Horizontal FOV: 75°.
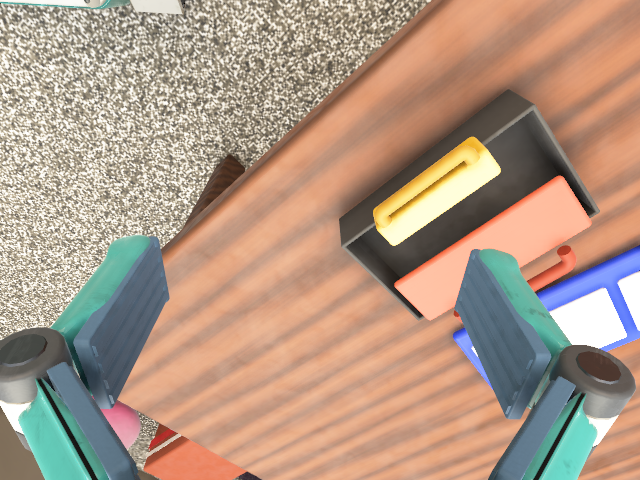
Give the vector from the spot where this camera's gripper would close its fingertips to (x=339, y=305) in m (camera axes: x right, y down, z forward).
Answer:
(0.025, 0.069, 0.372)

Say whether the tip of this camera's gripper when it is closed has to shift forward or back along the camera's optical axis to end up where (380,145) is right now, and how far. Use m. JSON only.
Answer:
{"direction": "forward", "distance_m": 0.264}

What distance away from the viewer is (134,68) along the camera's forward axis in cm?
107.9

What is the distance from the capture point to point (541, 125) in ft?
1.103

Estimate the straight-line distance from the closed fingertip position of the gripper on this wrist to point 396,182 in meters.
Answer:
0.285

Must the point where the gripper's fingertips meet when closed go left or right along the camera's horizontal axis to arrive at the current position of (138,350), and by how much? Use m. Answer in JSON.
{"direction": "left", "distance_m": 0.049}

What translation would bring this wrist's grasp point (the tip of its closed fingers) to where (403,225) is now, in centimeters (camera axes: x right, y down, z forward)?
(6.7, -2.2, 19.1)

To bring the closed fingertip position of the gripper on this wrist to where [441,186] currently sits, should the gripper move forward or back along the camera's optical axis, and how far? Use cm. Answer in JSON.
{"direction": "forward", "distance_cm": 17.3}

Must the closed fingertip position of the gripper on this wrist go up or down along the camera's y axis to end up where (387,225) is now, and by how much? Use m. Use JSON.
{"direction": "up", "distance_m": 0.021}

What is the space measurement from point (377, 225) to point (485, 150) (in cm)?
9.6

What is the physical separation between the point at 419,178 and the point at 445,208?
3.9 cm

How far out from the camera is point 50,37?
40.95 inches

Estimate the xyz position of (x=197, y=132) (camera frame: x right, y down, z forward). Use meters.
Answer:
(-0.344, -0.302, 1.170)

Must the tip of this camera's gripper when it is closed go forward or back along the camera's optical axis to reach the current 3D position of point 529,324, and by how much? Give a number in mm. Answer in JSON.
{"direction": "back", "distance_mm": 34}

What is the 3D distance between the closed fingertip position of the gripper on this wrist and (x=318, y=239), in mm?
321

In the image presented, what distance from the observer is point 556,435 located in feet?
0.253

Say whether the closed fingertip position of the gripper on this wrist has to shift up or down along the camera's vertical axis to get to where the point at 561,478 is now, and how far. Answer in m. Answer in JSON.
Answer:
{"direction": "down", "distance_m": 0.034}

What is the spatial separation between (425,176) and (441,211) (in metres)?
0.039

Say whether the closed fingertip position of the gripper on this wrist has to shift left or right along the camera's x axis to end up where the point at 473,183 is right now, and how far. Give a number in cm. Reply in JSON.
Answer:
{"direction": "right", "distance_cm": 11.5}

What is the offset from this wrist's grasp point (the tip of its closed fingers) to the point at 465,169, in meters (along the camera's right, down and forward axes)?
(0.107, -0.062, 0.166)
